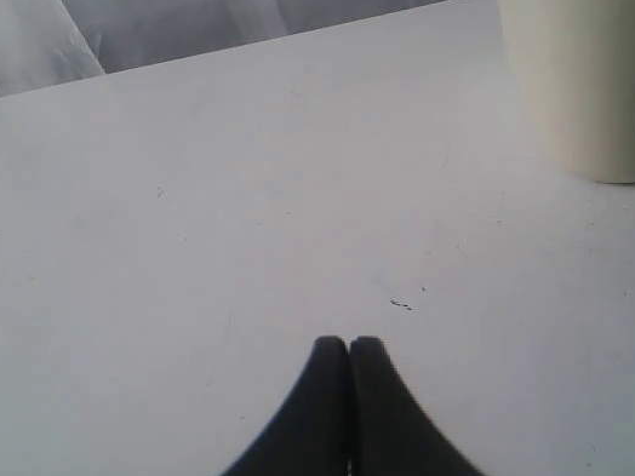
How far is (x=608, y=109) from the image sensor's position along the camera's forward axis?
323 millimetres

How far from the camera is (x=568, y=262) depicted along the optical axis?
1.084 feet

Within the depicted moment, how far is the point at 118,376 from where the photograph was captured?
1.168 ft

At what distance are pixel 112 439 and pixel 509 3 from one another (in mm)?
378

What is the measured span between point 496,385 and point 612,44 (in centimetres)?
17.9

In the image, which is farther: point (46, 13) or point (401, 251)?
point (46, 13)

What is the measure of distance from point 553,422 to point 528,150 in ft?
0.70

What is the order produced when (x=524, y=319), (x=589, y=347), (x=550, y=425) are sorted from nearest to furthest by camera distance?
(x=550, y=425)
(x=589, y=347)
(x=524, y=319)

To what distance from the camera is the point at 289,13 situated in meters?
0.75

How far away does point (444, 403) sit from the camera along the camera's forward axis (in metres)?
0.28

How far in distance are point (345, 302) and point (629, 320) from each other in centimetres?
14.9

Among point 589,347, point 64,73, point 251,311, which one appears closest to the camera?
point 589,347

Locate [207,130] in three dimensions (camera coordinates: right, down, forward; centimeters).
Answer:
(-10.4, -10.3, 57.1)

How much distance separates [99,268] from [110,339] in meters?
0.08

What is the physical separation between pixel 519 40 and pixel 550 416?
0.872 ft

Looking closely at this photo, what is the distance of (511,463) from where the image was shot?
0.834 feet

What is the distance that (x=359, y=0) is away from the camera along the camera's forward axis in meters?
0.72

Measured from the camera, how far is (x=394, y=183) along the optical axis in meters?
0.43

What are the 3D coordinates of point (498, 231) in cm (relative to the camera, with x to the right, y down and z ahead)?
(11.1, -0.4, 36.3)

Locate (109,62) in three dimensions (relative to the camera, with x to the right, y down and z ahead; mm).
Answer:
(-294, -249, 856)

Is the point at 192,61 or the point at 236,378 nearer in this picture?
the point at 236,378

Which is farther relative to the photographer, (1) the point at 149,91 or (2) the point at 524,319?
(1) the point at 149,91

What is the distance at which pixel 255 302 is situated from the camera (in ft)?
1.22
